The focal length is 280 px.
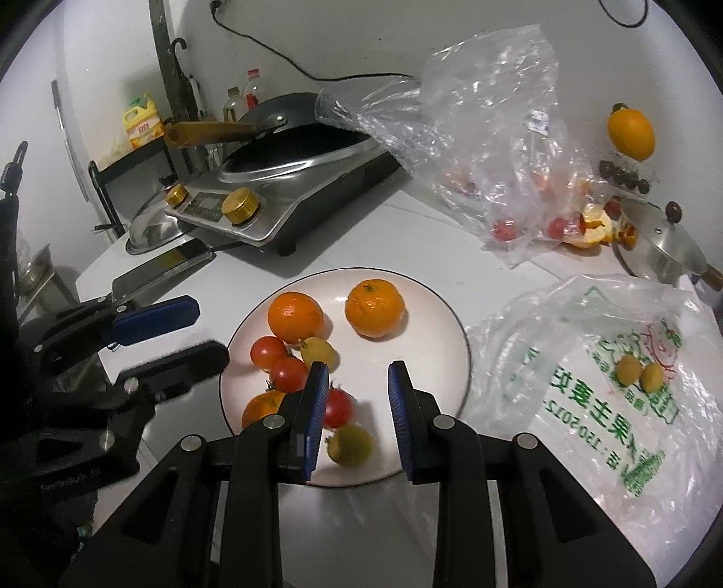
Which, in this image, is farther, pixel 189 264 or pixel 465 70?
pixel 189 264

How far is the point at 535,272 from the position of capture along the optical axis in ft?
0.85

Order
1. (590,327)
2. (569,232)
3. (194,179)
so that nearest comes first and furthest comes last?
(590,327) < (569,232) < (194,179)

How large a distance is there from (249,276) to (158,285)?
0.17m

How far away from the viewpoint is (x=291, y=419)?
8.2 cm

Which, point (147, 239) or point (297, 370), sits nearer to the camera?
point (297, 370)

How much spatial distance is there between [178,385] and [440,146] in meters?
0.39

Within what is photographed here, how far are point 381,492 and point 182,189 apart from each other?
1.589 ft

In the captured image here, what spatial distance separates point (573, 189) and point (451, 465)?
34.1cm

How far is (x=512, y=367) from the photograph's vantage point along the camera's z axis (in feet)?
0.53

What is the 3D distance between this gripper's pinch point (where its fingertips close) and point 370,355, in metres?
0.08

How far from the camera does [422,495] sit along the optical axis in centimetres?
13.4

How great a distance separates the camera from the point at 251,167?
1.150 feet

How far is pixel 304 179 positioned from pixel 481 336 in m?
0.25

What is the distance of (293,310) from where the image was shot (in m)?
0.20

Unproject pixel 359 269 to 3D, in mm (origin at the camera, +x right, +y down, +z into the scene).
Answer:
(2, -23, 244)

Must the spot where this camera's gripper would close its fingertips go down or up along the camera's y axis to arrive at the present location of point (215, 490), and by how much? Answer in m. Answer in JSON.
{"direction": "down", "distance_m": 0.021}

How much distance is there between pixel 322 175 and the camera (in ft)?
0.99

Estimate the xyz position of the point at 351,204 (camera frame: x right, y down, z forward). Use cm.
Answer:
(-0.9, -13.9, 41.0)

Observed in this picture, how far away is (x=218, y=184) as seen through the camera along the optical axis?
1.195 ft

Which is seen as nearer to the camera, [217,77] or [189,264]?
[189,264]

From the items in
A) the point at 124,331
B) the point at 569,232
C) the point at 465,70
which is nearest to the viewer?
the point at 124,331

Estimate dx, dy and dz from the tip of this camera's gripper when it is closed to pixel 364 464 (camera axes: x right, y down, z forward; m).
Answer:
(0.003, 0.062, 0.012)

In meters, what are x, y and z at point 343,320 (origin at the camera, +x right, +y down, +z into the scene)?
(-0.012, 0.021, 0.237)

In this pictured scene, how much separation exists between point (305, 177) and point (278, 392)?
0.25 m

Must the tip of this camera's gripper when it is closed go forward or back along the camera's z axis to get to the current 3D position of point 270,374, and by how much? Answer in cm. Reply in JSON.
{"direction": "forward", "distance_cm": 5.2}

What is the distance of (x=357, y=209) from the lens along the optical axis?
0.40 m
